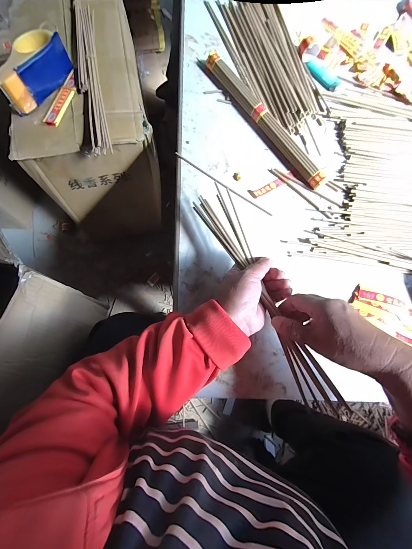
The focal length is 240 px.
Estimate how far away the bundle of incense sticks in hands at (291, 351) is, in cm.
31.4
